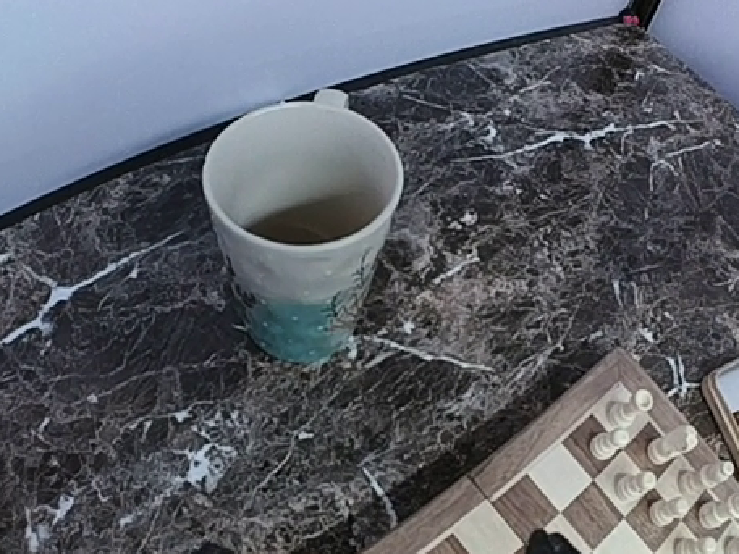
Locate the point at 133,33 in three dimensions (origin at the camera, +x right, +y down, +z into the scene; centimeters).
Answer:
(-17.4, -18.0, 35.8)

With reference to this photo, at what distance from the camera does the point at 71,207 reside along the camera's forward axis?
0.392 m

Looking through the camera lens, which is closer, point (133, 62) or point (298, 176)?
point (298, 176)

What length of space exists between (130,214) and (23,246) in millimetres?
90

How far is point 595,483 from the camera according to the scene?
0.960 feet

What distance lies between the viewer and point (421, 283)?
38.7cm

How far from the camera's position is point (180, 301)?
359 millimetres

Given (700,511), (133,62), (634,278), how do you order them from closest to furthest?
1. (700,511)
2. (133,62)
3. (634,278)

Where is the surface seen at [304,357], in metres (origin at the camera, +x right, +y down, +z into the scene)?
(-0.040, 0.050, 0.337)

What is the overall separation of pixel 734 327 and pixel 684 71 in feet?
1.256

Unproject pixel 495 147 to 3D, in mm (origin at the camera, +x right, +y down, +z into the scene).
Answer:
(111, -113, 470)

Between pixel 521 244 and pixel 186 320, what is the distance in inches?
9.87

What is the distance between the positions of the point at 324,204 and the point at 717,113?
53.3cm

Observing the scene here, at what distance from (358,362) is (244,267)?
0.126m

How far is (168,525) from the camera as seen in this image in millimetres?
281

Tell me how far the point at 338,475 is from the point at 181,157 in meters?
0.279

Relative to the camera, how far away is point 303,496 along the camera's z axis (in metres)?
0.300

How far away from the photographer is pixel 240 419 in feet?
1.053

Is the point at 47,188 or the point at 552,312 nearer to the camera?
the point at 552,312

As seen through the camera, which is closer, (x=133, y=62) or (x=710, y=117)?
(x=133, y=62)

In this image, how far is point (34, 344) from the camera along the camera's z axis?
0.329 meters

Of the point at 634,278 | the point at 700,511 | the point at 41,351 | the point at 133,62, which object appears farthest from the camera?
the point at 634,278

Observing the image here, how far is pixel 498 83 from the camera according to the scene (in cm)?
52.6
